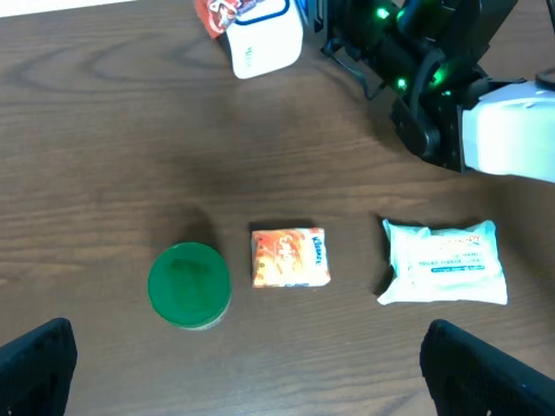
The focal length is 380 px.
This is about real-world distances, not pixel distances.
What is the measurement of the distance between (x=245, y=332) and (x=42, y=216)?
24.1 cm

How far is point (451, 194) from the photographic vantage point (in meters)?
0.436

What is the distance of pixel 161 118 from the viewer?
1.395 ft

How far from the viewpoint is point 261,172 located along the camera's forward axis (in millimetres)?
417

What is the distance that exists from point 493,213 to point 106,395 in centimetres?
43.8

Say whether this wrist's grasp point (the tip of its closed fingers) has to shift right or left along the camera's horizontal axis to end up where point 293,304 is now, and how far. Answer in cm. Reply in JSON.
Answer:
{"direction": "right", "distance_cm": 2.4}

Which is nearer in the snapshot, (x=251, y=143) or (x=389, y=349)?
(x=389, y=349)

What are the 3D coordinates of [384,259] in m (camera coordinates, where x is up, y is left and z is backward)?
(-0.053, -0.110, -0.401)

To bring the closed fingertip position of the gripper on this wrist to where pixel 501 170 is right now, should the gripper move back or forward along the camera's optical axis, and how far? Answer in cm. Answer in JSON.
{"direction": "forward", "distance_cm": 19.5}

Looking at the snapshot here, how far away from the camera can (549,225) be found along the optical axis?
43.7 cm

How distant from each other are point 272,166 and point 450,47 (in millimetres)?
200

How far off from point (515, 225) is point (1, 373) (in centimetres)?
48.0

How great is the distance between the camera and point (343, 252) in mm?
398

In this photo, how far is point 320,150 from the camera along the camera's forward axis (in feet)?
1.428

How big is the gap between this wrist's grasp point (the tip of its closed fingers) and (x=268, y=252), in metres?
0.262

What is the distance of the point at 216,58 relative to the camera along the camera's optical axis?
1.518 feet

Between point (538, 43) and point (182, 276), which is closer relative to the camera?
point (182, 276)

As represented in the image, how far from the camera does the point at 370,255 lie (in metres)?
0.400

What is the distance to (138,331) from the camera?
34.6 cm

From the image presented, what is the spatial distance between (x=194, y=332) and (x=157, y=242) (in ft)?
0.320

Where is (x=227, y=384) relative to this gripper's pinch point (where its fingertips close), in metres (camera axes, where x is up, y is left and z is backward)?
(-0.128, 0.038, -0.247)

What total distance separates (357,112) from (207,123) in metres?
0.180

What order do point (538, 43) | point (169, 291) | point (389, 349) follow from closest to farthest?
point (169, 291) → point (389, 349) → point (538, 43)

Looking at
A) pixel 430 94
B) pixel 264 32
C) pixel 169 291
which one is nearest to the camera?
pixel 169 291

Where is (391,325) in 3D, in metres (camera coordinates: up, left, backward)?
(-0.116, -0.111, -0.379)

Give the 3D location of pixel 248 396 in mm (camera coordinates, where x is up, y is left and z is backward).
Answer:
(-173, 27, -340)

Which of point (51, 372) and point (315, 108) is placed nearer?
point (51, 372)
